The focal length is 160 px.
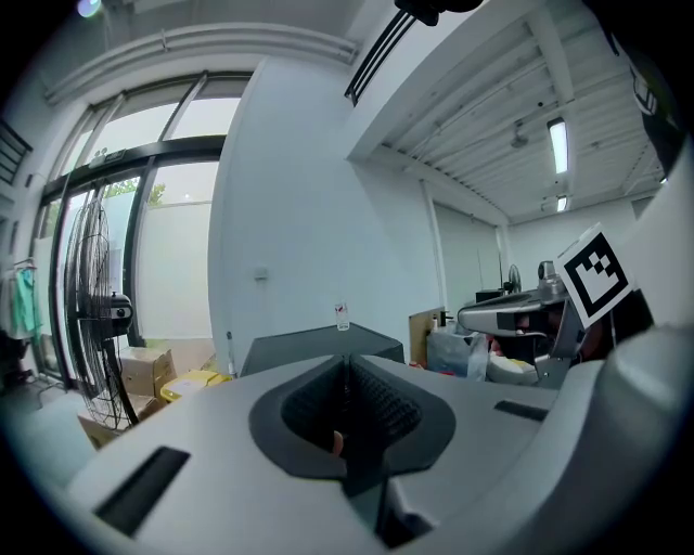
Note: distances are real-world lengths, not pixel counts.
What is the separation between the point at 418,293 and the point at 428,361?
2.683ft

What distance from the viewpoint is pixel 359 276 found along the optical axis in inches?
59.39

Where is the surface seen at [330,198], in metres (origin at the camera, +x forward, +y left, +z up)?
(1.481, 0.130, 0.691)

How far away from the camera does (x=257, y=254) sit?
1.177 meters

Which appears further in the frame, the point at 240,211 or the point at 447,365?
the point at 447,365

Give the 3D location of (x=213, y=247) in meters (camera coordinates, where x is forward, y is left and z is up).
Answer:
(1.024, 0.970, 0.177)

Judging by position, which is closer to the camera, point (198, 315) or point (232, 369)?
point (232, 369)

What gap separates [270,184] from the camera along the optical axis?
126.7 cm

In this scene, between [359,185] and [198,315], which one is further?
[359,185]

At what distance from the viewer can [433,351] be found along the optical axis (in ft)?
5.237

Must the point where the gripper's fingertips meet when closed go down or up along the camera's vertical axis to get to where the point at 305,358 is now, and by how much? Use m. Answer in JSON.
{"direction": "down", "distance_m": 0.290}

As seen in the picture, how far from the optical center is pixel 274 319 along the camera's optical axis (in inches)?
46.08

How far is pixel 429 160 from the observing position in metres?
1.985

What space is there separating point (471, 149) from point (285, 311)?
2968 millimetres

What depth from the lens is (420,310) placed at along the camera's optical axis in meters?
1.787

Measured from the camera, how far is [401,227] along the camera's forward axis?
182.2 cm

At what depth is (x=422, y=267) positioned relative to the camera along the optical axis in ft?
6.191

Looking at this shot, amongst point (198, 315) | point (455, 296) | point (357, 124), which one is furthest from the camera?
point (455, 296)

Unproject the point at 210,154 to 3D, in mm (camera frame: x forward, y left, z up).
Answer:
(1235, 1421, 1255)

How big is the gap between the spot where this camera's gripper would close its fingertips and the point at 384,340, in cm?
65.8

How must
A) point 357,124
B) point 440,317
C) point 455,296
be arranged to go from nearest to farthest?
point 357,124, point 440,317, point 455,296

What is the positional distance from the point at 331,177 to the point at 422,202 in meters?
1.352

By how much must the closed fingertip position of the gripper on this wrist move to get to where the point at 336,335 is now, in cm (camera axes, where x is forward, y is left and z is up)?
(74.2, 4.7, -29.4)

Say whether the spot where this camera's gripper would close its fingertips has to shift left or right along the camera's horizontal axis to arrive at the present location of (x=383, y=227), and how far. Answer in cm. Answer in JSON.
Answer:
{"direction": "right", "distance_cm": 41.6}

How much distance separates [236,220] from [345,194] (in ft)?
3.369

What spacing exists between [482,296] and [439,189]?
1.908 m

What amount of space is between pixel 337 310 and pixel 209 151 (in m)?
2.061
